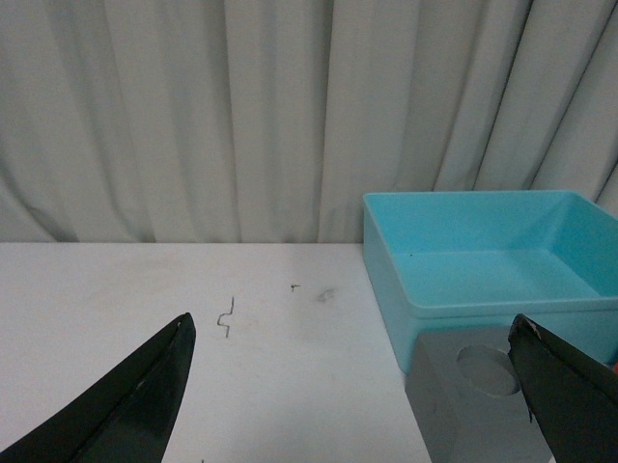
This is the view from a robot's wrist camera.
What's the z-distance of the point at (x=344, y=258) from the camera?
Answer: approximately 23.0 in
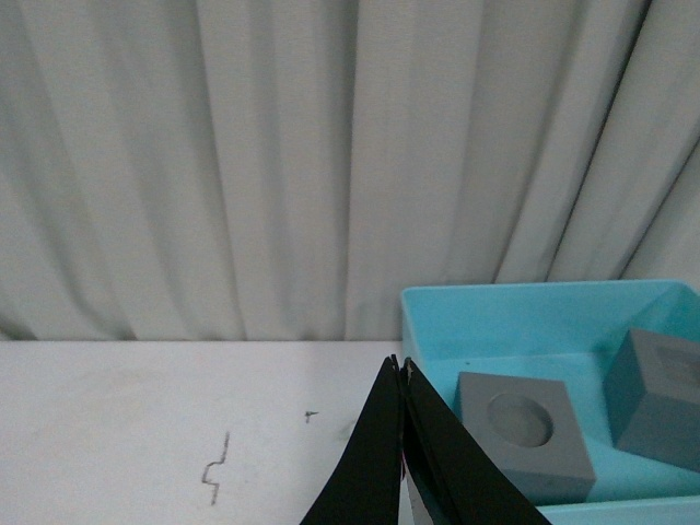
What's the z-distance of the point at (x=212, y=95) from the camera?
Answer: approximately 13.9 in
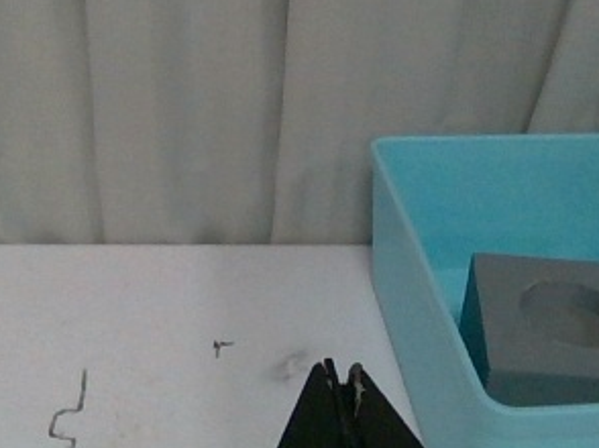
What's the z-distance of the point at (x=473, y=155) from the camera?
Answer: approximately 20.9 in
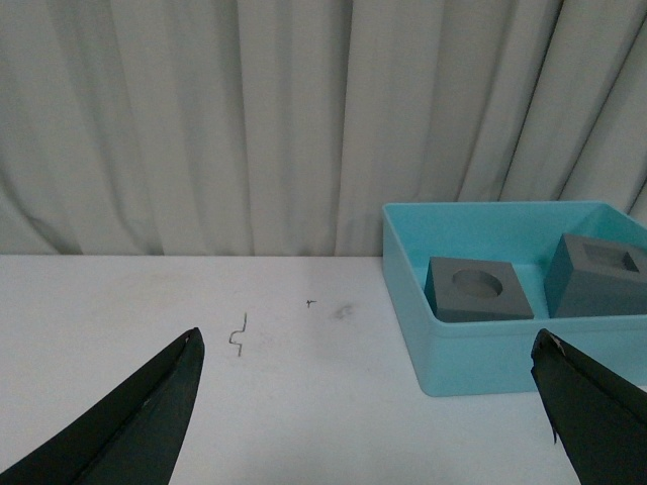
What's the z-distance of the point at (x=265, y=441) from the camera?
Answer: approximately 14.1 in
